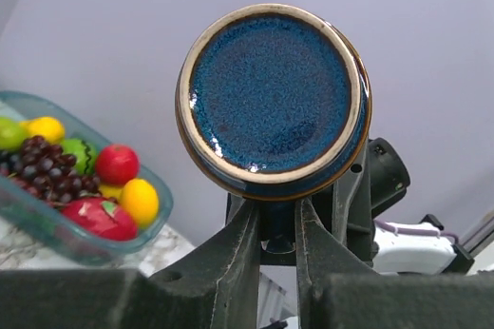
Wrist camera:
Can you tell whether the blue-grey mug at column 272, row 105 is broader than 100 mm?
No
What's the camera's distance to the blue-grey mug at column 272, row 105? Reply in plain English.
In camera coordinates, the blue-grey mug at column 272, row 105 has a depth of 10.2 cm.
